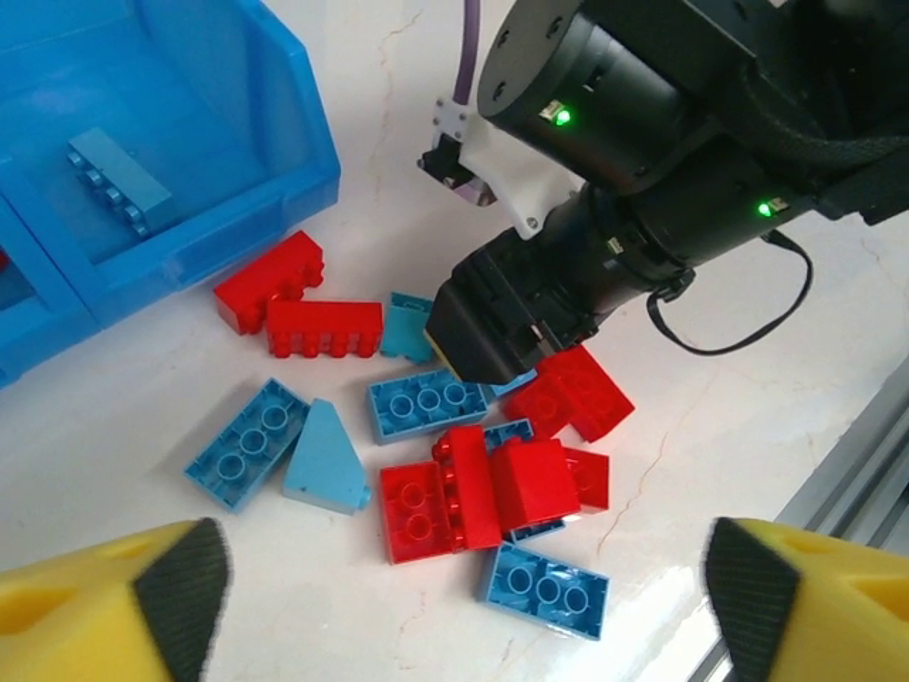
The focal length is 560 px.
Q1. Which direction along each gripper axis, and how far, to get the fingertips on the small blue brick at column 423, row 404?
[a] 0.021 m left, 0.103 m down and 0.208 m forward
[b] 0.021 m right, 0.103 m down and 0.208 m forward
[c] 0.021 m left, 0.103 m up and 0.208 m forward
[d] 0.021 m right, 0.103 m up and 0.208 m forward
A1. [a]

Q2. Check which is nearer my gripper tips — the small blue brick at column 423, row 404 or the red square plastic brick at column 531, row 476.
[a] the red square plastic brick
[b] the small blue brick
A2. [a]

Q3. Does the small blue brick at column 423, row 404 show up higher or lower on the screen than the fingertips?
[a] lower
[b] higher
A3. [b]

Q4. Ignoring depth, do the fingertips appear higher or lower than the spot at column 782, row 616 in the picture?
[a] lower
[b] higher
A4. [b]

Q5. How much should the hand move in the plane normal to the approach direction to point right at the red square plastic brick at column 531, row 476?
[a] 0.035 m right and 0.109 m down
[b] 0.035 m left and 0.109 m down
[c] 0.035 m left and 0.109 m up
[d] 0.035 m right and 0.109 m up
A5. [a]

